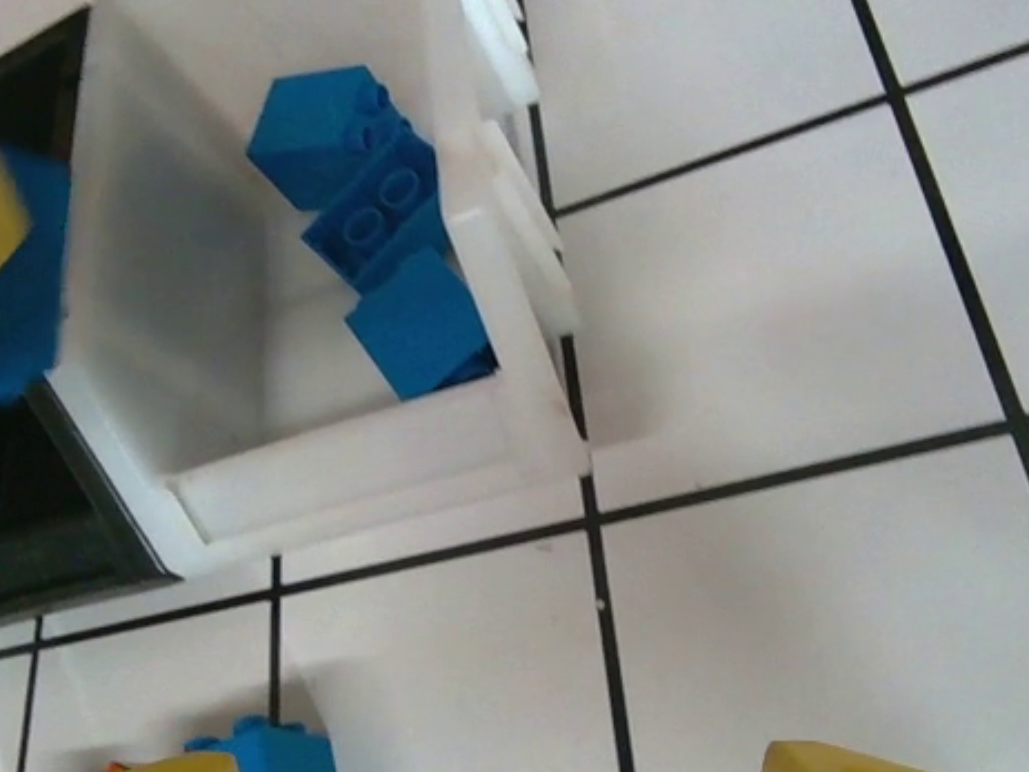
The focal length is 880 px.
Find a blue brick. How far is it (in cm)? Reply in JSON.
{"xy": [421, 330], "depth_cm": 23.1}
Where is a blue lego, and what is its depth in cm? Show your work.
Location: (323, 123)
Edges: (268, 176), (370, 74)
Size in pixels = √((370 − 268)² + (176 − 74)²) = 144 px
Physical size ≈ 4.7 cm
Distance = focal length × physical size ÷ size in pixels = 880 × 4.7 ÷ 144 = 28.7 cm
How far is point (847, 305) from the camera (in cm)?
22.0
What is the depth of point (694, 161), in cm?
25.4
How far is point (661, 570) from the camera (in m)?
0.217
